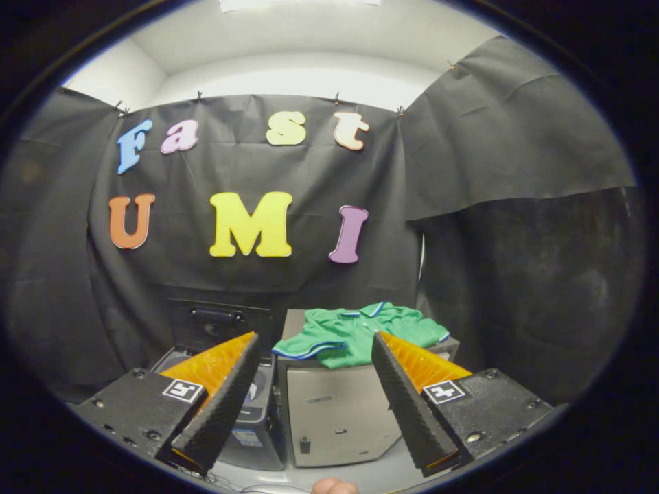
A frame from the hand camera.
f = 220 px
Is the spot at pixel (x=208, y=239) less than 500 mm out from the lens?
Nope
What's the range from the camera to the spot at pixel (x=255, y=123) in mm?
876
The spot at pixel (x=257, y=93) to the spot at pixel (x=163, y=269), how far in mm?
1148
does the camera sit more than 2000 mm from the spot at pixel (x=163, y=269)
Nope
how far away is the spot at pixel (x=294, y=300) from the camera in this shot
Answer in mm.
964
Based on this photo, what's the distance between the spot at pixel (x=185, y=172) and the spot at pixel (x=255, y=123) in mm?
434
